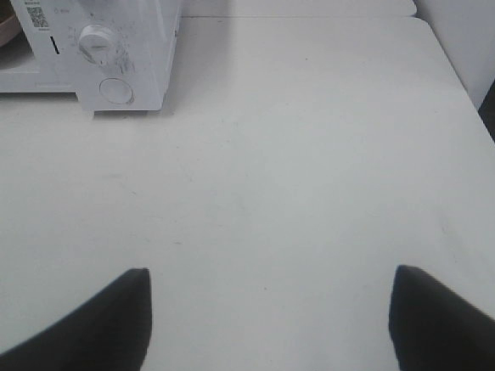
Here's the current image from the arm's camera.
how much left or right till im lined up with the smaller round button located at 115,89
[centimetres]
Answer: 16.7cm to the left
How far must the jaws travel forward to reach the level of the smaller round button located at 115,89, in centimetres?
Answer: about 39.0cm
How much should the hand move up or down, in its own frame, to line up with the smaller round button located at 115,89, in centimetres?
Answer: 0.4cm up
